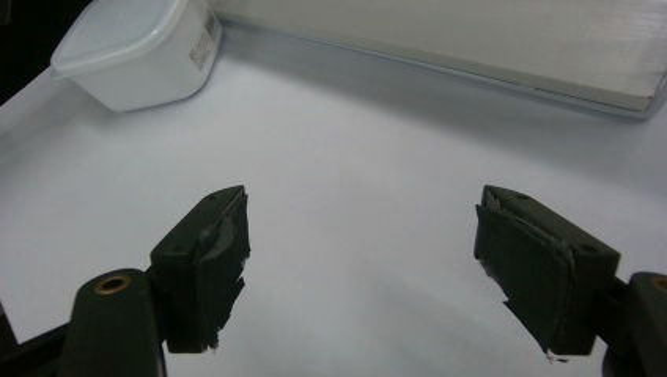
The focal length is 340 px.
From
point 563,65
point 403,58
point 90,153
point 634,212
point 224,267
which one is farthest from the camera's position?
point 90,153

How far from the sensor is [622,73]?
17.7 centimetres

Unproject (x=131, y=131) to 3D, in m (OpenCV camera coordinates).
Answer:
(-0.185, -0.052, 0.313)

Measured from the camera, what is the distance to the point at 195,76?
30.0 cm

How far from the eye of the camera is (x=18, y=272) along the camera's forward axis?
26.4 centimetres

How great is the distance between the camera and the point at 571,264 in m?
0.065

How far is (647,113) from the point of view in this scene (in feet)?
0.568

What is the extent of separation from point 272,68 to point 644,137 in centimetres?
25.5

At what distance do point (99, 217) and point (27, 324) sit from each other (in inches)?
3.26

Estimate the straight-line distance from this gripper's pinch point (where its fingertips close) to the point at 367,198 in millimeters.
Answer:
93

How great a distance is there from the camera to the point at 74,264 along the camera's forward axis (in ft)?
0.821

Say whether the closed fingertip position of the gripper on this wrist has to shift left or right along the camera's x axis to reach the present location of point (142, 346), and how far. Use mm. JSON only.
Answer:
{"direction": "left", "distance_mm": 38}

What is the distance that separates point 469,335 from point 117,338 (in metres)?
0.145

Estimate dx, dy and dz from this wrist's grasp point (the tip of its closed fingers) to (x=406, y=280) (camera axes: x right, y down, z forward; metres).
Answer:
(0.029, 0.041, 0.062)

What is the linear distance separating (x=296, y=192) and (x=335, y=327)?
0.288 ft

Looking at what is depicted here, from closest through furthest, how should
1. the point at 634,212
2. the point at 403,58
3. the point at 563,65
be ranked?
the point at 634,212 < the point at 563,65 < the point at 403,58

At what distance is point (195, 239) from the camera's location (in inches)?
2.83

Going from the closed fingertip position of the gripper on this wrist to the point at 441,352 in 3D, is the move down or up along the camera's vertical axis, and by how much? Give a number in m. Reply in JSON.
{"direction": "down", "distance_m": 0.068}

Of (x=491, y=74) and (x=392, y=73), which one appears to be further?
(x=392, y=73)

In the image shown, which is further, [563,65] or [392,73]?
[392,73]

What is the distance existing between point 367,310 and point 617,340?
0.121 meters

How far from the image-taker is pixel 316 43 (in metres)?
0.293

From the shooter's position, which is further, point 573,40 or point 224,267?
point 573,40

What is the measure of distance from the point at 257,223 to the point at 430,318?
118 mm

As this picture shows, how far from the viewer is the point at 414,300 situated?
16.8cm

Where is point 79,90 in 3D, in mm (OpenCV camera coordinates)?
(-284, -110, 380)

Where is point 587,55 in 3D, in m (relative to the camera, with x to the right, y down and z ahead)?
(0.141, -0.073, 0.188)
